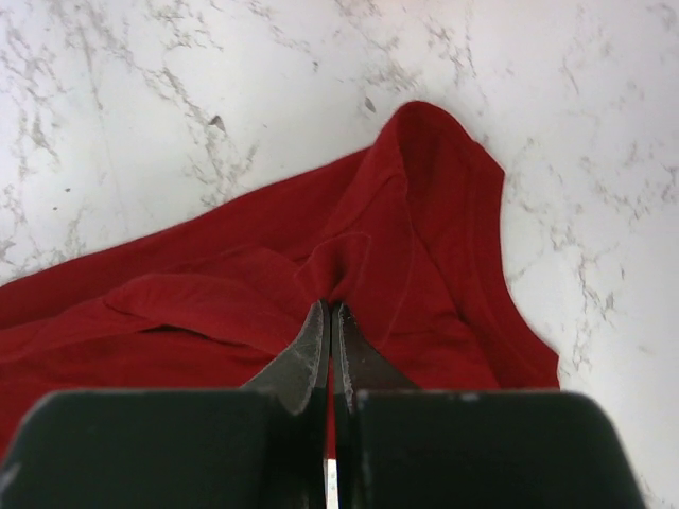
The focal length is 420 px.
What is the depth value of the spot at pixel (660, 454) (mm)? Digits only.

288

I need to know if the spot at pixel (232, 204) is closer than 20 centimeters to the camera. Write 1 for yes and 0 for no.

0

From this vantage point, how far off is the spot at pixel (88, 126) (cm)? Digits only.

38

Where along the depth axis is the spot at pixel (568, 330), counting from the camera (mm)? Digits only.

298

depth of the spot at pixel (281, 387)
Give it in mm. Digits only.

77

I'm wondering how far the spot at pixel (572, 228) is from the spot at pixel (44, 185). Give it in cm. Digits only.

46

